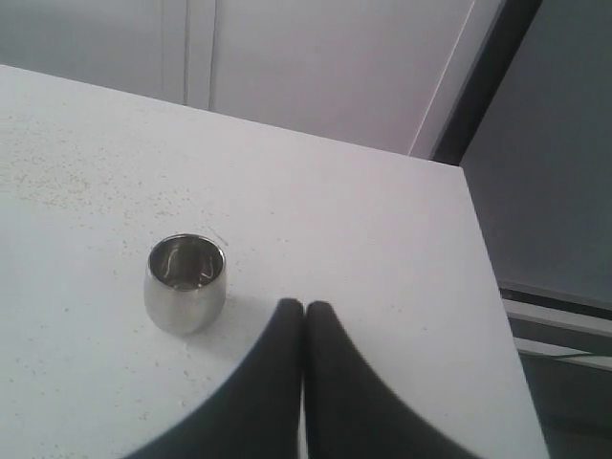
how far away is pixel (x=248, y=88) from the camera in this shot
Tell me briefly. Along the camera's viewing axis, pixel (x=248, y=88) is 1172 mm out.
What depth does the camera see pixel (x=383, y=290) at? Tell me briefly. The depth of pixel (x=383, y=290) is 545 mm.
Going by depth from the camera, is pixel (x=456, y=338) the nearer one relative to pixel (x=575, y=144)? yes
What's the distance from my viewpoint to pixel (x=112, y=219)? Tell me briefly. The distance between the lens and pixel (x=112, y=219) is 553 mm.
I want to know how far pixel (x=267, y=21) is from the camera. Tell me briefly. The camera sees pixel (x=267, y=21) at a depth of 1060 mm.
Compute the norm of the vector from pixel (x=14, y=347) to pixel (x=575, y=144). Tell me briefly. The distance of pixel (x=14, y=347) from pixel (x=575, y=144) is about 1174 mm.
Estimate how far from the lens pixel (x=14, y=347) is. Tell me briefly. The picture puts pixel (x=14, y=347) at a depth of 421 mm.
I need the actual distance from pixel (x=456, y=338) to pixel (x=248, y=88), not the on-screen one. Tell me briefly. The Euclidean distance from pixel (x=456, y=338) to pixel (x=248, y=88) measures 849 mm.
